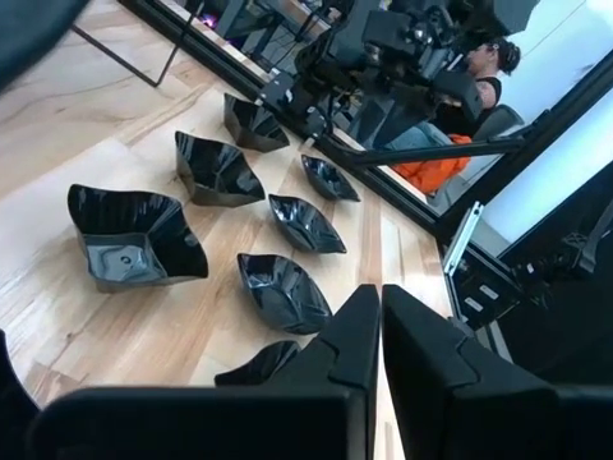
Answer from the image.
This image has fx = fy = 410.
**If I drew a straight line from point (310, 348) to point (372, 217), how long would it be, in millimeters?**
roughly 610 mm

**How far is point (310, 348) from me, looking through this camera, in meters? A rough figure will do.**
Depth: 0.07 m.

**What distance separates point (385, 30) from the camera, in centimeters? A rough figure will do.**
Somewhere near 41 cm.

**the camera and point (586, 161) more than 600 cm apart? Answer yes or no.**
no

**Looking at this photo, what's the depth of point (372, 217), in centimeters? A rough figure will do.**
Maybe 67 cm.

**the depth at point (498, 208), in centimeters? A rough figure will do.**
Depth: 356 cm.

